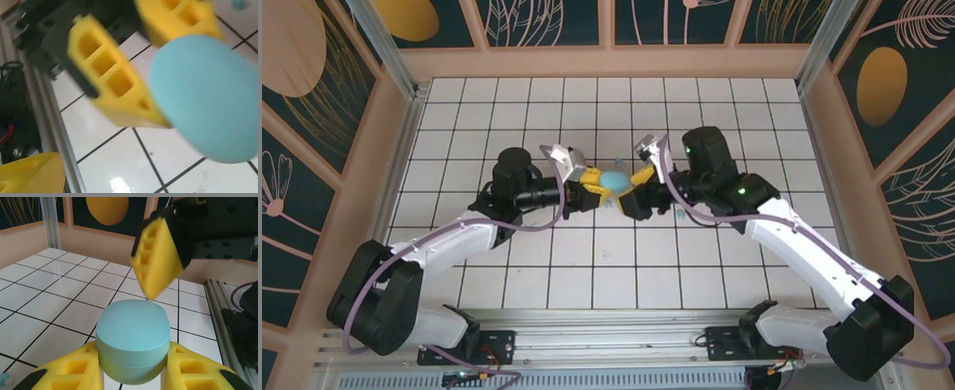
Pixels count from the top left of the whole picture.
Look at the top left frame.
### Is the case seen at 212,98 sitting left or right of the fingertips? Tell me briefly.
Compared with the jaws, the case seen at 212,98 is off to the right.

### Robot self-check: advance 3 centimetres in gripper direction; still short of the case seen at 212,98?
No

